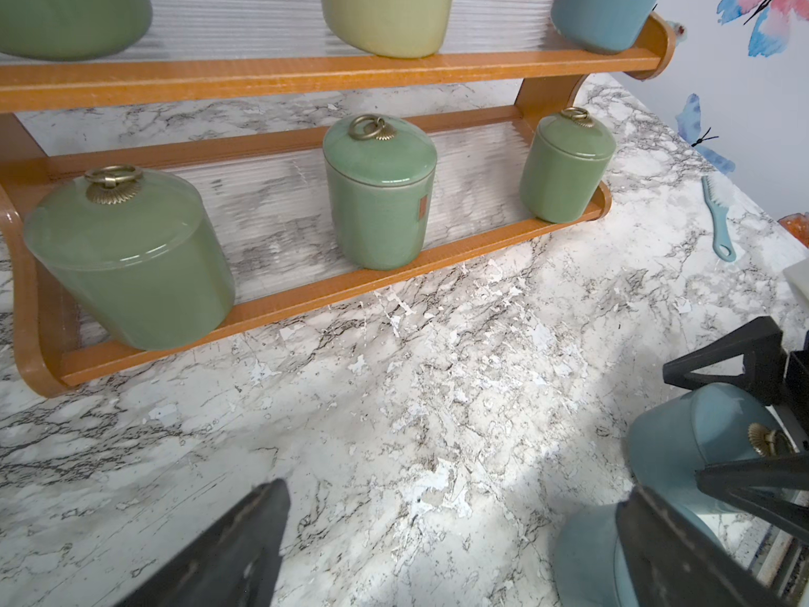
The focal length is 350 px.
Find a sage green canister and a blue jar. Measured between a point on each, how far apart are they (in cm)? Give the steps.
Sage green canister: pixel (118, 231), depth: about 17.3 cm
Blue jar: pixel (600, 10), depth: about 25.5 cm
Difference in the image plane: about 31.8 cm
Depth difference = 25.5 - 17.3 = 8.2 cm
Distance = sqrt(difference in the image plane^2 + depth difference^2) = sqrt(31.8^2 + 8.2^2) = 32.8 cm
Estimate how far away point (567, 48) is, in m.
0.284
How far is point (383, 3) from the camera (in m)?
0.185
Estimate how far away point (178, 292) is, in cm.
19.8
